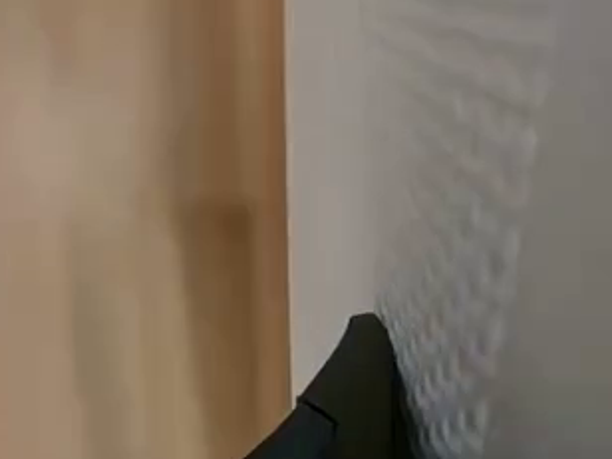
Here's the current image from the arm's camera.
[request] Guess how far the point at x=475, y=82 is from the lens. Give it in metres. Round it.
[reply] Maybe 0.07 m.
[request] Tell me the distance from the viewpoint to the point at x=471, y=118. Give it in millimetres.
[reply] I'd say 74 mm.
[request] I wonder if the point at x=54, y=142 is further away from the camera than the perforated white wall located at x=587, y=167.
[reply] yes
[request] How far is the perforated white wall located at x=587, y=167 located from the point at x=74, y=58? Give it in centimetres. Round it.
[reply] The distance is about 27 cm.
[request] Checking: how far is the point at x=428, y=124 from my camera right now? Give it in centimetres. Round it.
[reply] It's about 9 cm away.
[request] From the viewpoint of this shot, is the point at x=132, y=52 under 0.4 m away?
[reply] yes
